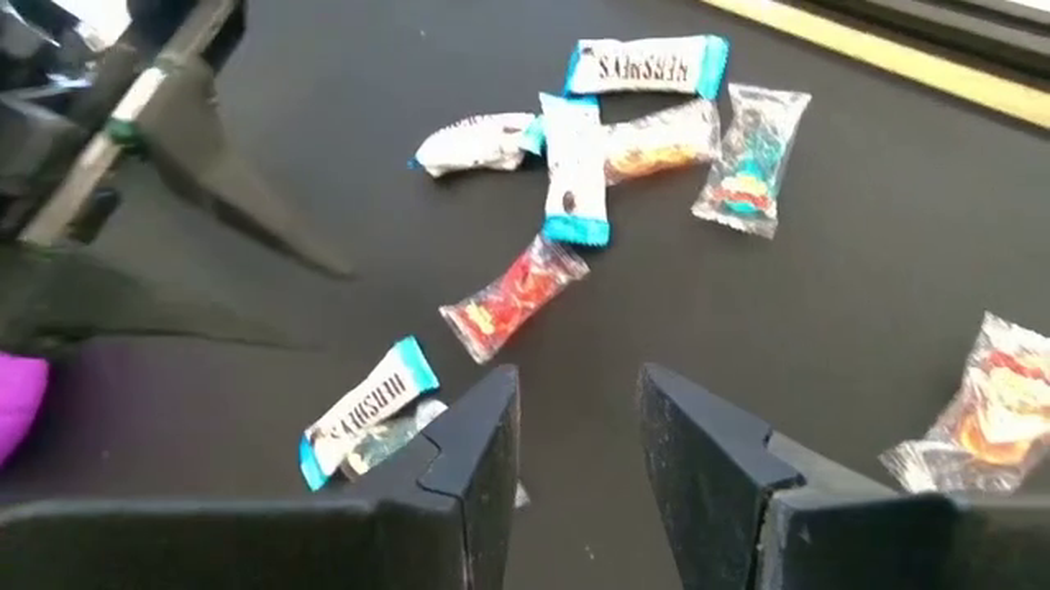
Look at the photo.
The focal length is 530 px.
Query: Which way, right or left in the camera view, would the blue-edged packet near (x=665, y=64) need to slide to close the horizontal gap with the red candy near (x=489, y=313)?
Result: left
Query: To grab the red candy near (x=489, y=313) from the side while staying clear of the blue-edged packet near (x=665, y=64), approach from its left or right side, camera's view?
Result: left
